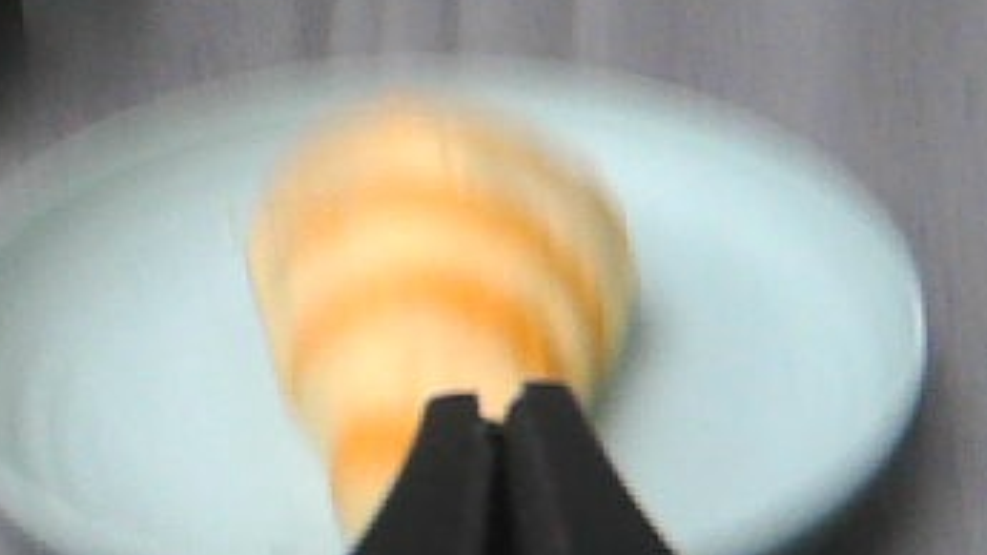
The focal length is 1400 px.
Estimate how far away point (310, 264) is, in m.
0.276
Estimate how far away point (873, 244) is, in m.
0.305
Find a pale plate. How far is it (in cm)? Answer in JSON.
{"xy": [791, 273], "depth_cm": 32.5}
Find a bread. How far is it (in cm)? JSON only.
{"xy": [439, 273], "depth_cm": 26.3}
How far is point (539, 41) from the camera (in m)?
0.500
